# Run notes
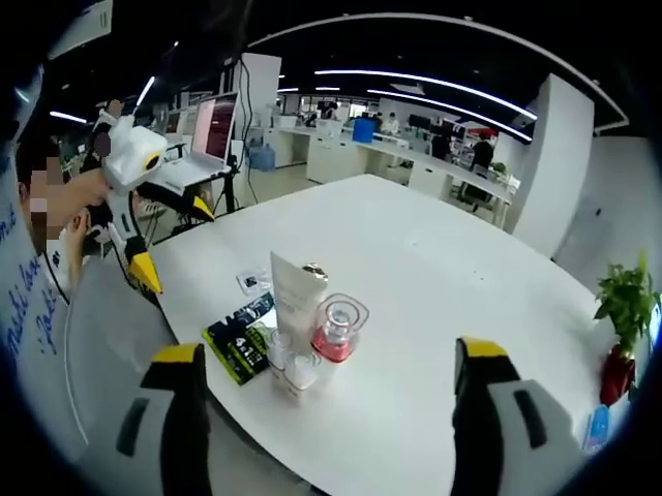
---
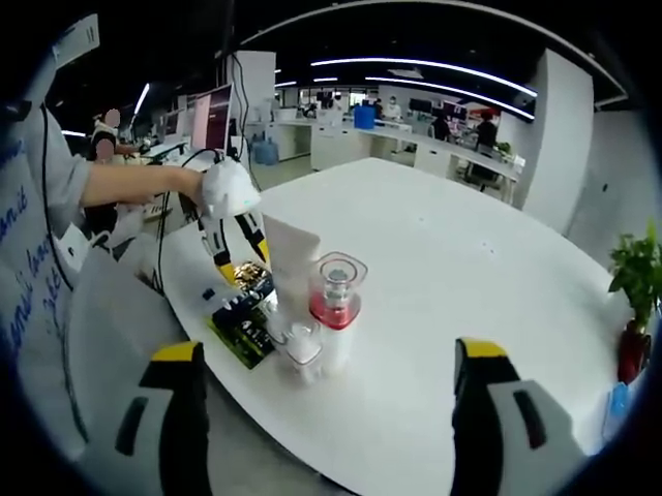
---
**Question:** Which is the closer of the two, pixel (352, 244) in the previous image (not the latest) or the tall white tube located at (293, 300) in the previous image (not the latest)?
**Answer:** the tall white tube located at (293, 300) in the previous image (not the latest)

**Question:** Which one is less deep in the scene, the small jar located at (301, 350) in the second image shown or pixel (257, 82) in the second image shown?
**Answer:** the small jar located at (301, 350) in the second image shown

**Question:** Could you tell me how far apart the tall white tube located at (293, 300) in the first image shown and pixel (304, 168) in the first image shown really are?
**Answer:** around 3.84 meters

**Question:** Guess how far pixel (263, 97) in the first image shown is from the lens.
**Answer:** around 3.40 meters

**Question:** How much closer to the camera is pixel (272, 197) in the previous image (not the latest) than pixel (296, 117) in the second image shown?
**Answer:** 0.86 meters

